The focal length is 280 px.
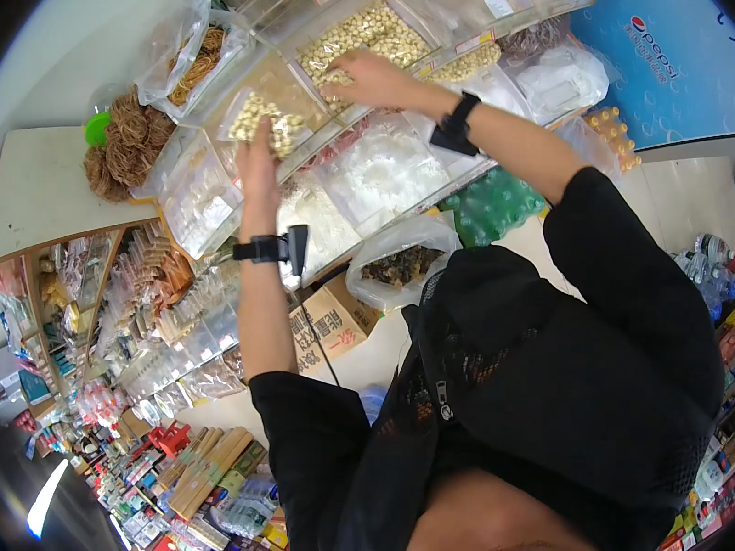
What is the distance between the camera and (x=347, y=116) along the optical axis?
18.96 inches

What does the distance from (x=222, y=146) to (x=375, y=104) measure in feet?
1.137

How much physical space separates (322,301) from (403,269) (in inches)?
9.56

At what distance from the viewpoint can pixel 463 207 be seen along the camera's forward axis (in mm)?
813

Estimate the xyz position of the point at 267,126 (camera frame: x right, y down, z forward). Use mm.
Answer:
(-147, -214, 350)

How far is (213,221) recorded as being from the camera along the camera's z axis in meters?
0.543

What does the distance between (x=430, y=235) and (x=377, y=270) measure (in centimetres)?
23.1

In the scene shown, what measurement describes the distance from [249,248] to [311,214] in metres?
0.477

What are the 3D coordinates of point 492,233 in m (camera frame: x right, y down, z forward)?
(0.389, -0.132, 0.816)

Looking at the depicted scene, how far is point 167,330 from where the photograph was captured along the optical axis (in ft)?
2.916

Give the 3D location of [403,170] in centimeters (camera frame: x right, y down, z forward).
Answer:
(9.3, -27.2, 69.5)

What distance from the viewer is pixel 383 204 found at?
72.5 centimetres

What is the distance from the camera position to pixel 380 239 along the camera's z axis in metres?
0.748

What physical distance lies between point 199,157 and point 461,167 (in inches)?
24.63

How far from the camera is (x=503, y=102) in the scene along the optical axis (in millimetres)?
604

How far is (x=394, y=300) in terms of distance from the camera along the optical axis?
775 millimetres

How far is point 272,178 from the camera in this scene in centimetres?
35.4

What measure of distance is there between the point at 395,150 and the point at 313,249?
0.357 meters
